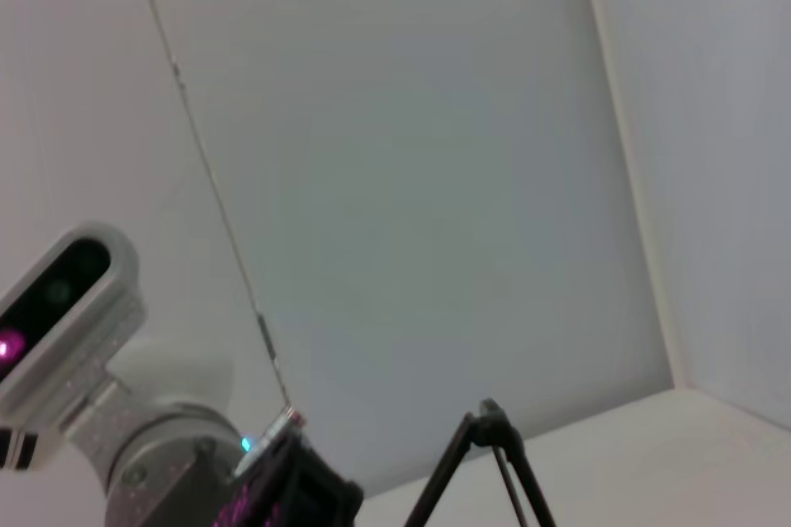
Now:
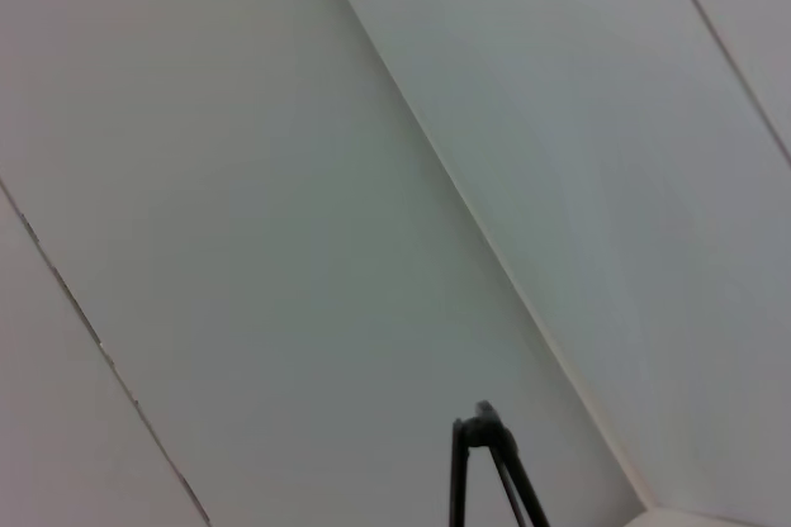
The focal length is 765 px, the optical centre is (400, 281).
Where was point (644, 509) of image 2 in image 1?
[672, 387]
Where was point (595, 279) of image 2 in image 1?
[709, 135]
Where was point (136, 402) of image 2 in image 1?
[195, 141]
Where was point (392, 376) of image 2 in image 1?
[458, 187]
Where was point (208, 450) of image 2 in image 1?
[258, 210]
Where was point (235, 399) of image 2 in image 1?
[295, 166]
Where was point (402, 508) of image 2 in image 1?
[434, 319]
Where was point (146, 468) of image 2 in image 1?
[193, 210]
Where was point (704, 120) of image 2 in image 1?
out of view
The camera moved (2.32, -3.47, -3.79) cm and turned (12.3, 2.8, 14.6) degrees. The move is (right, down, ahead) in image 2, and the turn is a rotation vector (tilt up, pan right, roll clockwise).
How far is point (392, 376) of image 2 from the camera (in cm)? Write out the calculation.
Match in image 1: (458, 187)
Lens distortion: small
With the camera's turn undone = (458, 187) rotated by (-12.3, -2.8, -14.6) degrees = (416, 343)
Disparity in y = 343 − 376 = -33 px
Pixels from centre = 343 − 281 = 62 px
Depth = (focal length × move down − pixels from centre × move ahead) ÷ disparity = (765 × (-3.47) − 62 × (-3.79)) ÷ (-33) = (-2654.55 − (-234.98)) ÷ (-33) = -2419.57 ÷ (-33) = 73.3 cm
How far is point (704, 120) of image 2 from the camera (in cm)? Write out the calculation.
Match in image 1: out of view, so can't triangulate
Estimated depth ≈ 48.3 cm
